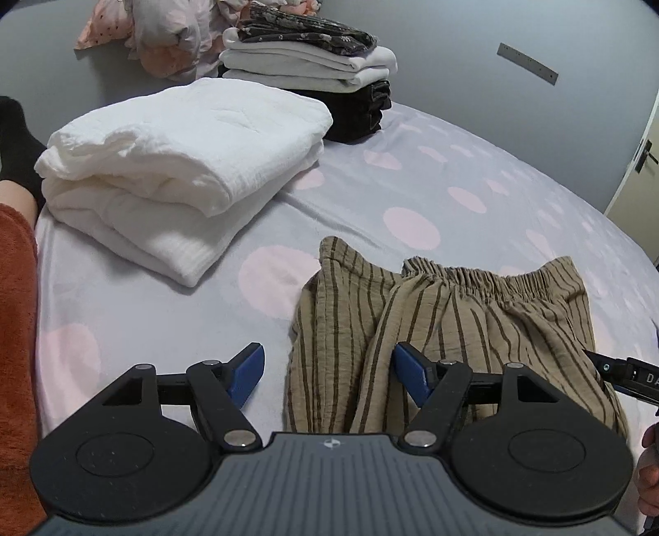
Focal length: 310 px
As seen in the photo, which lies farther from the camera: the spot at pixel 253,210 or the spot at pixel 290,346?
The spot at pixel 253,210
Point to the striped shorts.
436,337
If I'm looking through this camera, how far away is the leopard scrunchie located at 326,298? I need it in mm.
No leopard scrunchie visible
